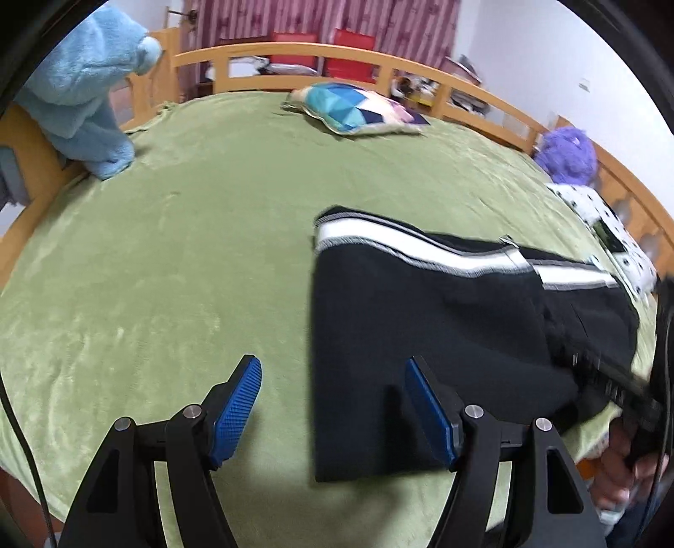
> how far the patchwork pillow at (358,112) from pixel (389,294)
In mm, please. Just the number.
527
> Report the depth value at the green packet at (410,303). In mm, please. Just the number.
no green packet in view
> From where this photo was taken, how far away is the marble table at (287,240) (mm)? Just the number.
no marble table in this image
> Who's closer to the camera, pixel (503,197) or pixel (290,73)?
pixel (503,197)
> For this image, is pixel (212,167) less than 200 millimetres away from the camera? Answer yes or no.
no
